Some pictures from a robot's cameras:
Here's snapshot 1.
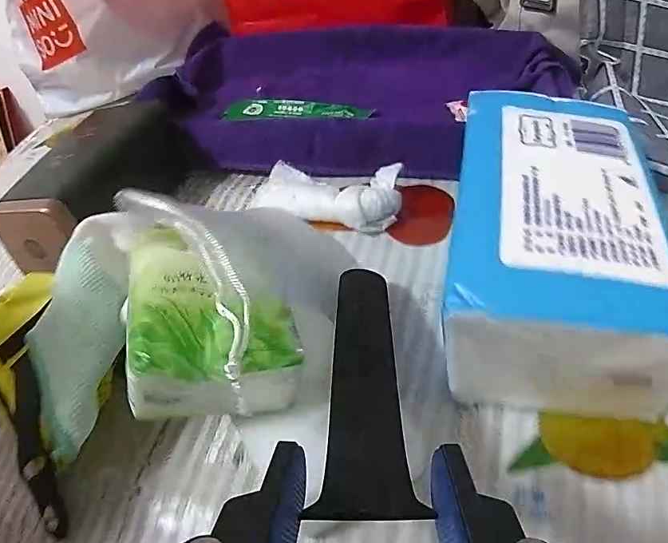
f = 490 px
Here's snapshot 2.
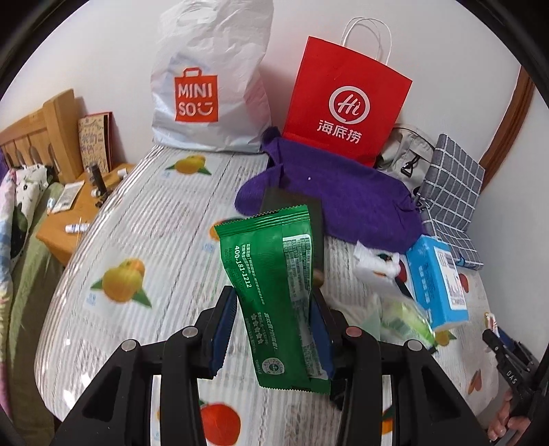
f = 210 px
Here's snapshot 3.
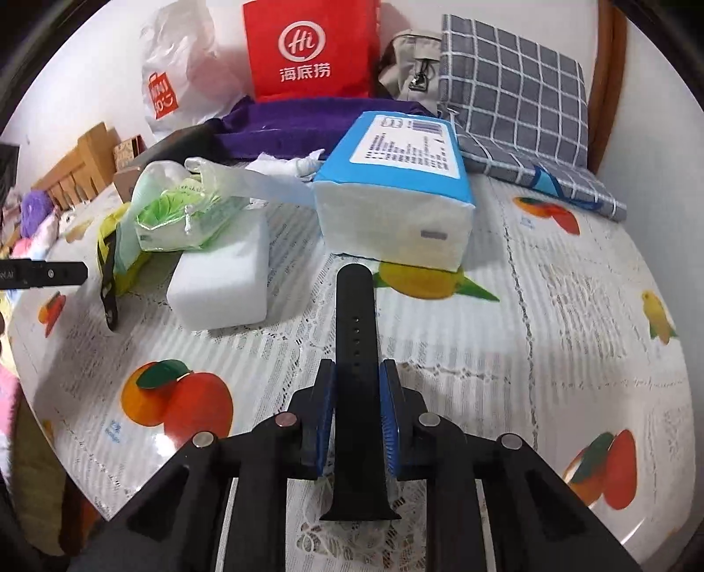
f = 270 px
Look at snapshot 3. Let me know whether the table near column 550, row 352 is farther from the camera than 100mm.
Yep.
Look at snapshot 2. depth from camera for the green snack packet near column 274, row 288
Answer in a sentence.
The green snack packet near column 274, row 288 appears at a camera distance of 104mm.
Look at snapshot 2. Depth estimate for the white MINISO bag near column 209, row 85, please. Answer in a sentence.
The photo places the white MINISO bag near column 209, row 85 at a depth of 260mm.
